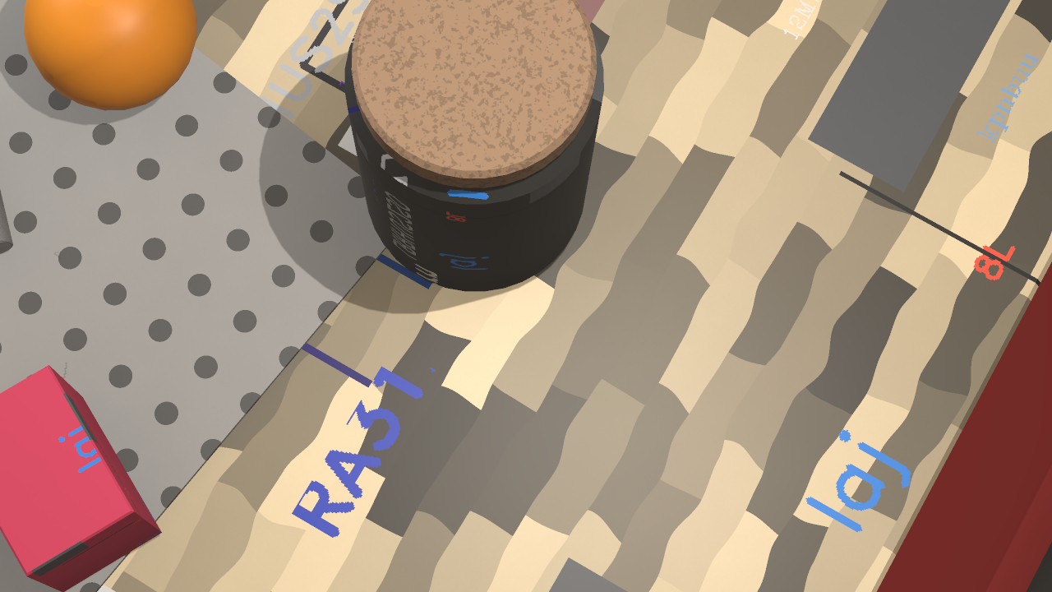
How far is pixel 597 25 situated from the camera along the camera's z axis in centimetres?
81.8

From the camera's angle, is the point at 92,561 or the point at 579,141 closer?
the point at 579,141

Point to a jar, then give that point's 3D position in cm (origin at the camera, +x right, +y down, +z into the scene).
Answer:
(474, 132), at (-1.7, -5.4, 64.6)

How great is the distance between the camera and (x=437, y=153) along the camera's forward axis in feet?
2.115

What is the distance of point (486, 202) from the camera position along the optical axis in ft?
2.170

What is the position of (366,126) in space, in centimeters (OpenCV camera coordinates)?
(-5.4, -5.7, 66.3)

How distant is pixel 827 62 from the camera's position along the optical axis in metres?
0.816

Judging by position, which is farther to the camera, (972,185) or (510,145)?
(972,185)

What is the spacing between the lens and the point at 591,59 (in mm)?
654

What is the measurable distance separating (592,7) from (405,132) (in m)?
0.198

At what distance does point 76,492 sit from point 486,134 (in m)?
0.199

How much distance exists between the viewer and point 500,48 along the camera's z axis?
0.654m

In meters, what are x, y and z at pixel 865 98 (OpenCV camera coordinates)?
(0.140, -0.082, 0.813)

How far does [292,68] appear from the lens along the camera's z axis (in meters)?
0.811

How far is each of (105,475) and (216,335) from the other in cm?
9.6

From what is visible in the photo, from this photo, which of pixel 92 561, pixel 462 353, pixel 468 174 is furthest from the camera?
pixel 462 353

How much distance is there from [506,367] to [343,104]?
0.422ft

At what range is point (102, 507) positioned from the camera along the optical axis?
0.700 meters
